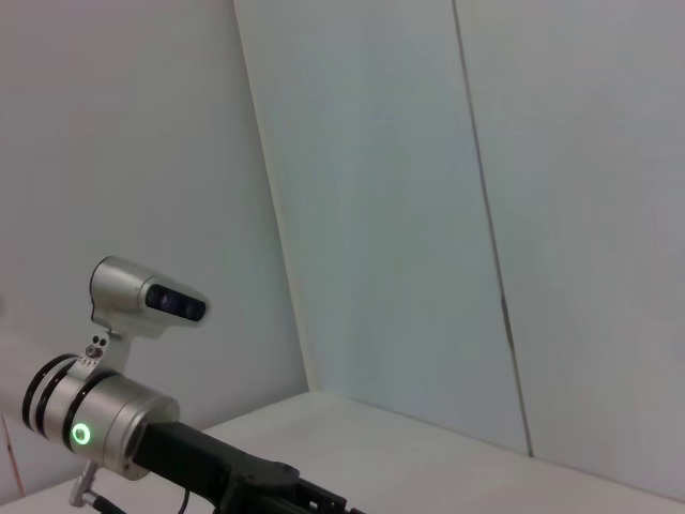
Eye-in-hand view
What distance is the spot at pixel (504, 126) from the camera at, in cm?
54.7

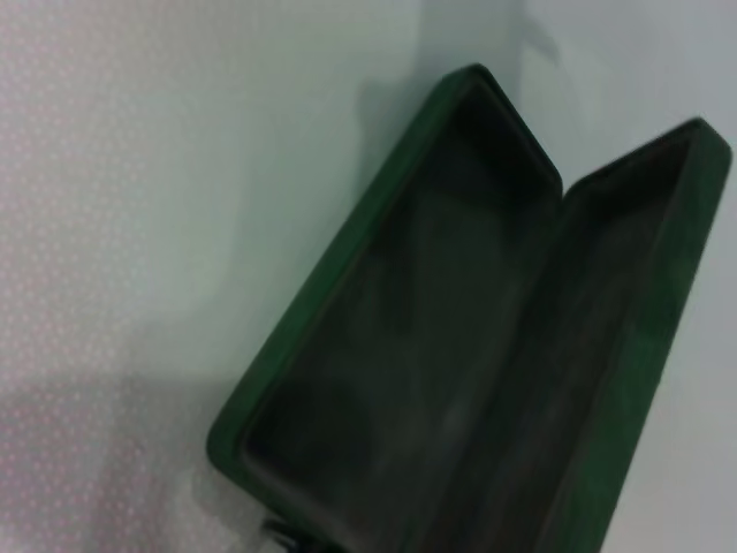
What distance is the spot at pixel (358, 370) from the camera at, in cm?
21.7

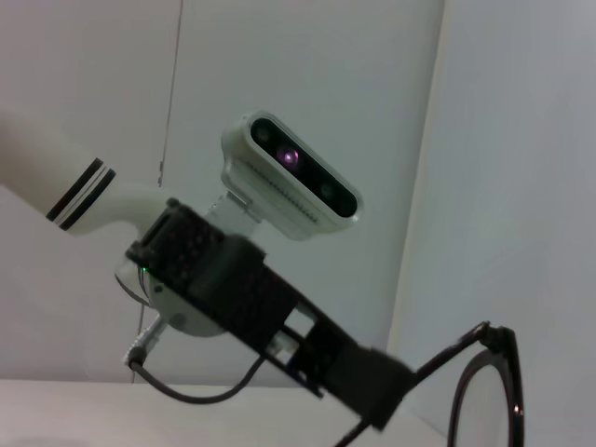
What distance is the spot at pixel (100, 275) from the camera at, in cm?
76.4

